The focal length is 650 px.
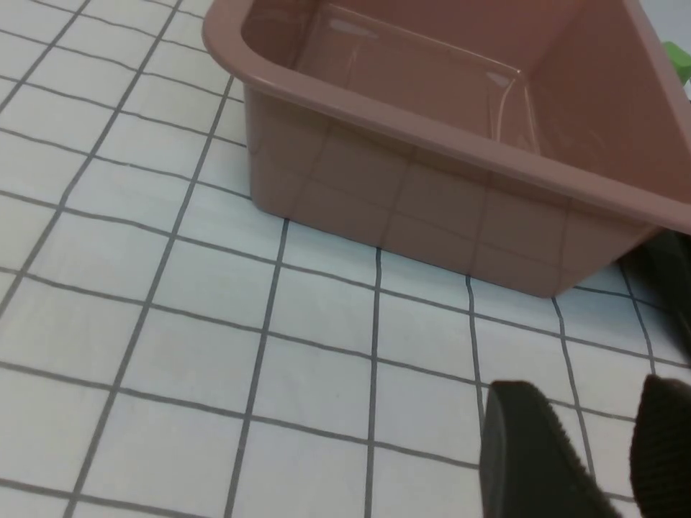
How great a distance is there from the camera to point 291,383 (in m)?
0.255

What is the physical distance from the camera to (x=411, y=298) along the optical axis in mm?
308

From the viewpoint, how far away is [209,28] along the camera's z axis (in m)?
0.244

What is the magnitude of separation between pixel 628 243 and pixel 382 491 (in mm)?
149

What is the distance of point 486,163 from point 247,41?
111 millimetres

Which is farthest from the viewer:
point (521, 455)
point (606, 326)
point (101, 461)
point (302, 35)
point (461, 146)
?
point (302, 35)

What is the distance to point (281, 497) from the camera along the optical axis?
0.222 metres

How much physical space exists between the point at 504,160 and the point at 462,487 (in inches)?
4.92

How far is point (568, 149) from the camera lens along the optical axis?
0.407m

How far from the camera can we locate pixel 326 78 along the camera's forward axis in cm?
42.6

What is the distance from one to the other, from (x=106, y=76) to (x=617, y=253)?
27.8 centimetres

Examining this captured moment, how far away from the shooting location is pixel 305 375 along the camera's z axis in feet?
0.853

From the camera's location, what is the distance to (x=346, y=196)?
293mm

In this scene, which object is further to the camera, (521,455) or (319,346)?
(319,346)

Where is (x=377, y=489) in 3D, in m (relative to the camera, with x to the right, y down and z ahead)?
(0.012, 0.084, 0.235)

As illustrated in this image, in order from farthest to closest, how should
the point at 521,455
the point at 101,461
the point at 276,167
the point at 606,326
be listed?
1. the point at 606,326
2. the point at 276,167
3. the point at 101,461
4. the point at 521,455

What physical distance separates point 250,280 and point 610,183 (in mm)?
153

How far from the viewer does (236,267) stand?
0.946ft

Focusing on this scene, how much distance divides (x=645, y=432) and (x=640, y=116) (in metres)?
0.278

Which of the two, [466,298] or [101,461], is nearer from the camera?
[101,461]

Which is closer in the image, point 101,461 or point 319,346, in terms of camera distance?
point 101,461

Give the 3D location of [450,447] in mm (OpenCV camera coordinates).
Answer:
(41, 75, 257)

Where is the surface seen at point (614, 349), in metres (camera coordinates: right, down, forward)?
(0.134, 0.045, 0.328)
